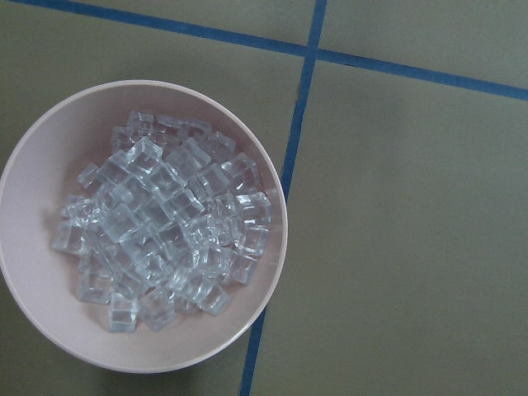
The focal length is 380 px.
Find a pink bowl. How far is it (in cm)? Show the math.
Position in the image: (68, 138)
Endpoints: (143, 80), (143, 372)
Size in pixels = 372 - 80 = 292 px
True size ≈ 20.1 cm
Distance from the camera = focal length × true size / size in pixels = 380 × 20.1 / 292 = 26.2 cm
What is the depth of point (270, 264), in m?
0.288
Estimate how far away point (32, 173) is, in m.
0.278
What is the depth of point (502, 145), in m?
0.353
